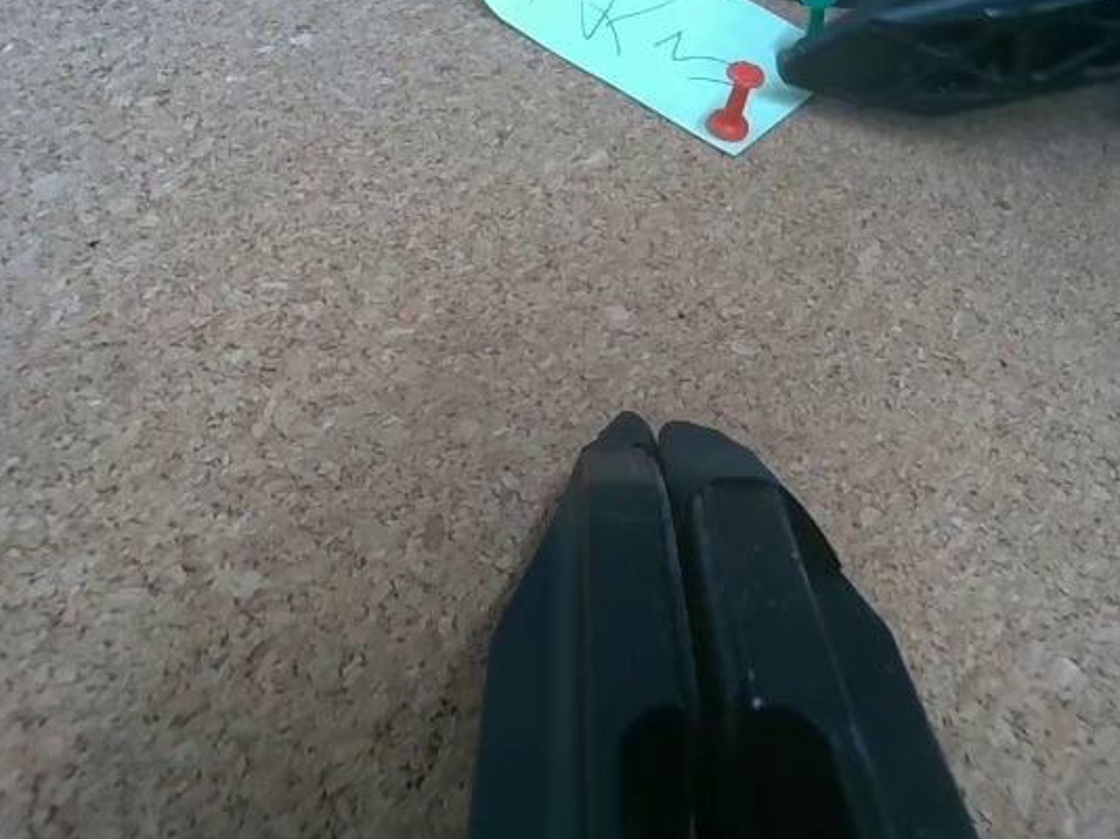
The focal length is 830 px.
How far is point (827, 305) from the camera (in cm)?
13.0
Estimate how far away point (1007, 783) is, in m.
0.089
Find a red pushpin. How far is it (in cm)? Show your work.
Pixel: (726, 122)
Edges: (723, 139), (746, 63)
Apparent size = √((746 − 723)² + (139 − 63)²) = 79 px
Actual size ≈ 1.5 cm
Distance from the camera = focal length × actual size / apparent size = 830 × 1.5 / 79 = 15.8 cm
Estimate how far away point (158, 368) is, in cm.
10.6
